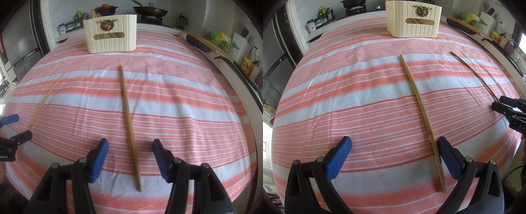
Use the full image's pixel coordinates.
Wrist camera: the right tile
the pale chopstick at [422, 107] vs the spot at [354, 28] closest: the pale chopstick at [422, 107]
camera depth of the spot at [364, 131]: 0.115 meters
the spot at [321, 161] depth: 0.058 meters
